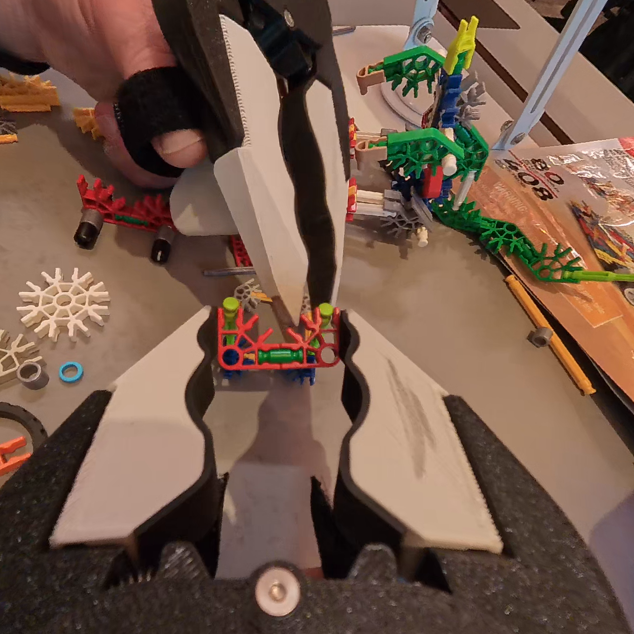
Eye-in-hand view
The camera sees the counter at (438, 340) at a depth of 9.0 in.
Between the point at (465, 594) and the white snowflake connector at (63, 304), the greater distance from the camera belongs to the white snowflake connector at (63, 304).
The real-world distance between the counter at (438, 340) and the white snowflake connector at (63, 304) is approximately 7.9 in.
